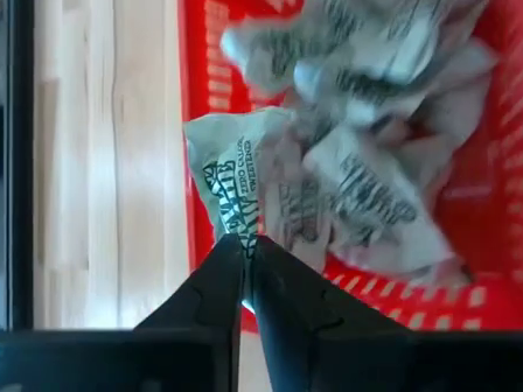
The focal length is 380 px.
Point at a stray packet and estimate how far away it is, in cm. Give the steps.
Pixel: (391, 240)
Endpoints: (328, 135), (403, 273)
Size in the image = sqrt((403 - 328)**2 + (273 - 135)**2) = 157 px
Physical size ~ 5.7 cm
Distance = focal length * physical size / size in the image = 380 * 5.7 / 157 = 13.8 cm
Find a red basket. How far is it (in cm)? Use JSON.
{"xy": [497, 204], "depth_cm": 13.2}
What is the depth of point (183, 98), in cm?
15.7
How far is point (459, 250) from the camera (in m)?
0.140
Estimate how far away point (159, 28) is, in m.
0.248
